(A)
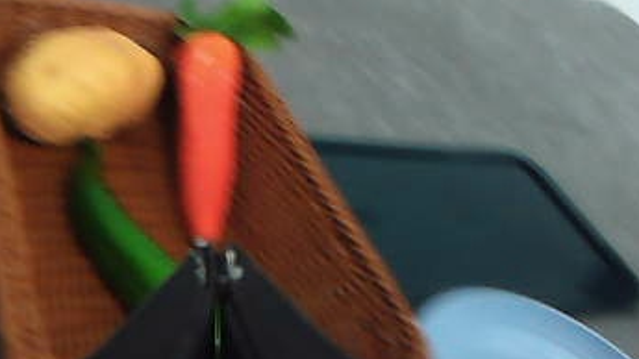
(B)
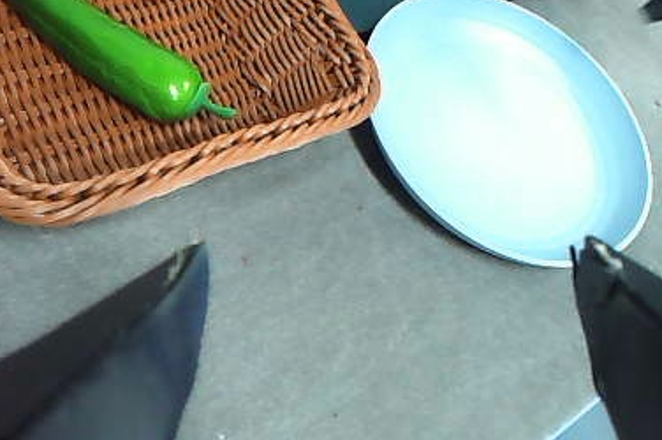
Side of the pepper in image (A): left.
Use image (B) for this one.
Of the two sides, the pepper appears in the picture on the left.
